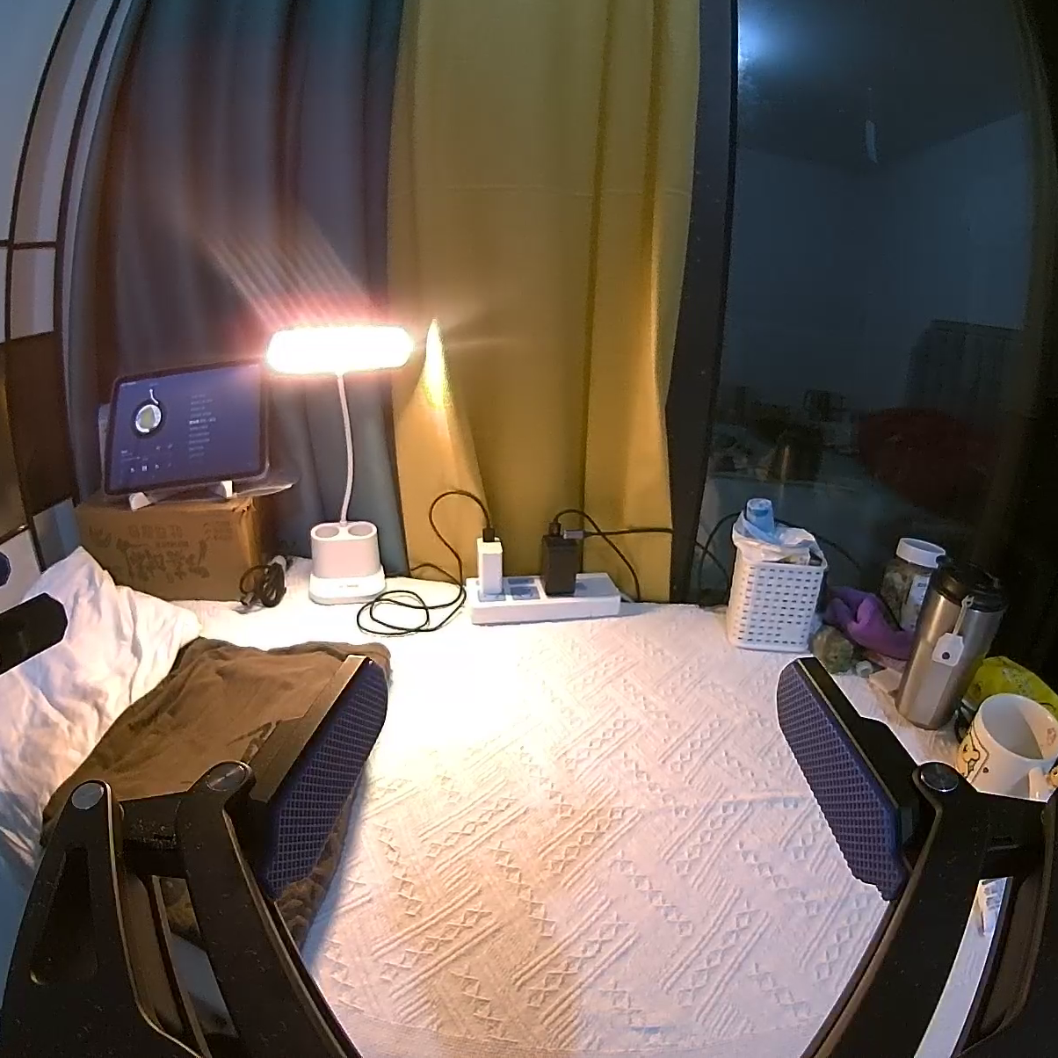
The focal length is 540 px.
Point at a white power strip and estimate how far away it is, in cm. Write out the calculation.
Pixel: (594, 599)
Endpoints: (466, 602), (621, 594)
Apparent size = sqrt((621 - 466)^2 + (602 - 594)^2) = 155 px
Physical size: about 19.1 cm
Depth = focal length * physical size / apparent size = 540 * 19.1 / 155 = 66.5 cm
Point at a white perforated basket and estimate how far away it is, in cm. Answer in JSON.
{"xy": [774, 596], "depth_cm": 58.3}
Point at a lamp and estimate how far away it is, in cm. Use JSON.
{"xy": [350, 572], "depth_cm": 67.1}
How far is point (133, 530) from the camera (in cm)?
50.5
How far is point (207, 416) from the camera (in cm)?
56.9
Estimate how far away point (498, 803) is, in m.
0.390
